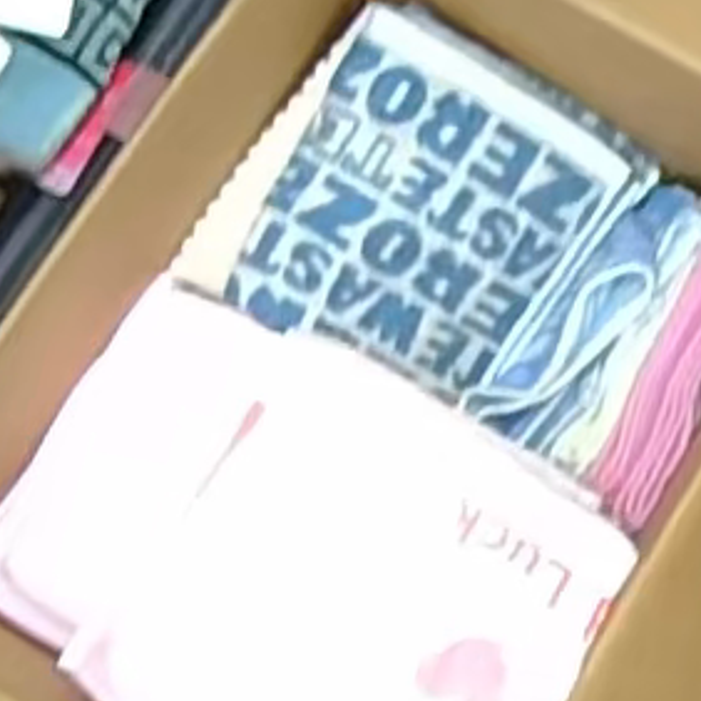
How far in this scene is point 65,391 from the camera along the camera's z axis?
805mm

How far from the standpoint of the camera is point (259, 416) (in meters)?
0.681

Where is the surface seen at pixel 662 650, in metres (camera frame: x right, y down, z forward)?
(0.147, 0.141, 0.675)

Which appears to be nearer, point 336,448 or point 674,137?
point 336,448

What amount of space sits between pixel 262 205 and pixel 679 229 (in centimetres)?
22.9

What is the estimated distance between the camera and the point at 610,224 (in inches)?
31.35

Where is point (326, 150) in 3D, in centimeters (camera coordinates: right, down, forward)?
(-1.3, -10.9, 78.3)

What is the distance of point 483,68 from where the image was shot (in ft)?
2.528

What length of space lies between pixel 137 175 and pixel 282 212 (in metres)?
0.082

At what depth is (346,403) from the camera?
2.230ft

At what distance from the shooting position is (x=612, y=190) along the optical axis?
2.580 ft

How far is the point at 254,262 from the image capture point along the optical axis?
780 mm

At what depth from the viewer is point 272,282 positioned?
2.539 ft

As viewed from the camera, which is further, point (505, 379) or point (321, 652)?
point (505, 379)

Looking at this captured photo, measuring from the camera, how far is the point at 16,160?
778mm

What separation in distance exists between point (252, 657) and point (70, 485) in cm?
18.3

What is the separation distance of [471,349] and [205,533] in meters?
0.193

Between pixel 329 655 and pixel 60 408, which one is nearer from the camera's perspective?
pixel 329 655

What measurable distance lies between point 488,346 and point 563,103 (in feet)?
0.468

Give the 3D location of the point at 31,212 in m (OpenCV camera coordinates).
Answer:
(-0.173, -0.076, 0.801)

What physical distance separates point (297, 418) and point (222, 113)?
0.215m
